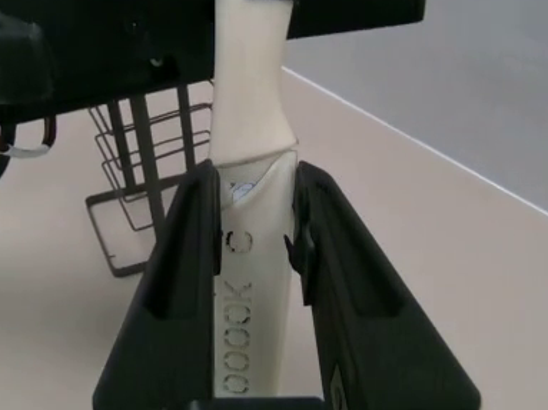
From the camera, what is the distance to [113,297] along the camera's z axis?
0.402m

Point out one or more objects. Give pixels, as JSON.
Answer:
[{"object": "dark wire rack", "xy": [145, 169]}]

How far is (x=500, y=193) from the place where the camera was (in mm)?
555

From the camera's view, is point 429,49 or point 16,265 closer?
point 16,265

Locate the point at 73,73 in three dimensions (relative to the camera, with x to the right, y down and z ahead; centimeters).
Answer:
(-6.4, -4.2, 14.2)

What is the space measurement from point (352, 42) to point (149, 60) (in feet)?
1.827

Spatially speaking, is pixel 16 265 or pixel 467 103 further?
pixel 467 103

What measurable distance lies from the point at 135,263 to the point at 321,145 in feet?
0.946

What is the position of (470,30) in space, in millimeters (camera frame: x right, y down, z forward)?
(208, -188, 519)

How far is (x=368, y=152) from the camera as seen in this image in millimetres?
596

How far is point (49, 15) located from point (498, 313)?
1.375 ft

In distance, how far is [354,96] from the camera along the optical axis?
0.677 metres

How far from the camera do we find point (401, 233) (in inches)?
19.33

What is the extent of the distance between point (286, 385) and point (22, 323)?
22.4 cm

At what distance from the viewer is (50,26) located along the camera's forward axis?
0.133 m

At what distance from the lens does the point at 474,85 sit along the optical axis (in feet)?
1.785

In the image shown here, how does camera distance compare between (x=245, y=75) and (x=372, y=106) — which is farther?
(x=372, y=106)

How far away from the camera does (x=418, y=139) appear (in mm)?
627
